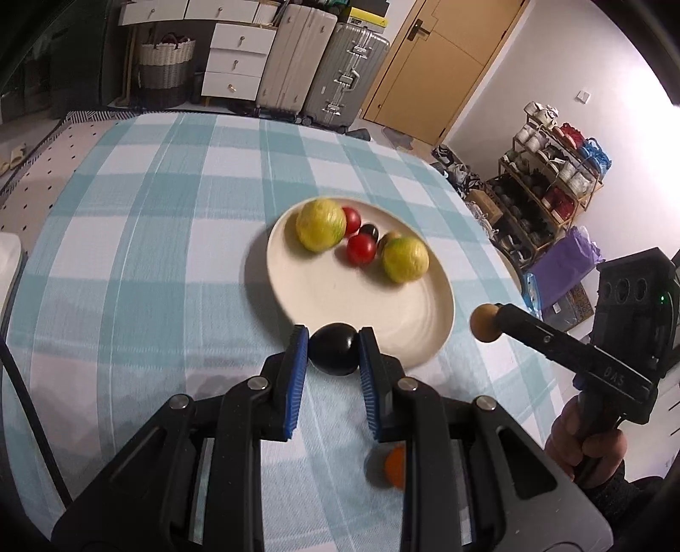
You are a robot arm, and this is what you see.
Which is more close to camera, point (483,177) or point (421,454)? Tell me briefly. Looks like point (421,454).
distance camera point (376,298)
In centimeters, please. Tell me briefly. 29 cm or so.
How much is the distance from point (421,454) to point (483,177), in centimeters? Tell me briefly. Best guess: 272 cm.
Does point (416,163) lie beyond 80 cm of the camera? No
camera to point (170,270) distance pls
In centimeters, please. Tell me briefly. Close to 22 cm.
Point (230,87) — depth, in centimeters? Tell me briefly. 135 cm from the camera.
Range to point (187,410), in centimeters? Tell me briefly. Its depth is about 6 cm.
